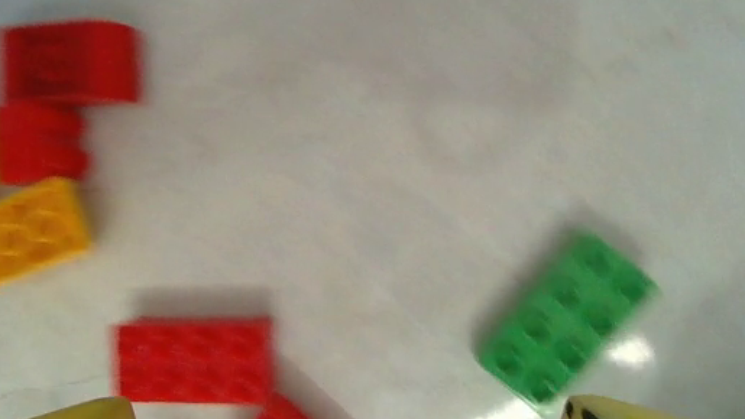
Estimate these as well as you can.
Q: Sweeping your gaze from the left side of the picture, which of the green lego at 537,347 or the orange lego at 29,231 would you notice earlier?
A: the orange lego
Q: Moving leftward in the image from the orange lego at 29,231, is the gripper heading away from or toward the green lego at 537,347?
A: away from
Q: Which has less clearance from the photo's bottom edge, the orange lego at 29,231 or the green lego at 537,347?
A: the green lego
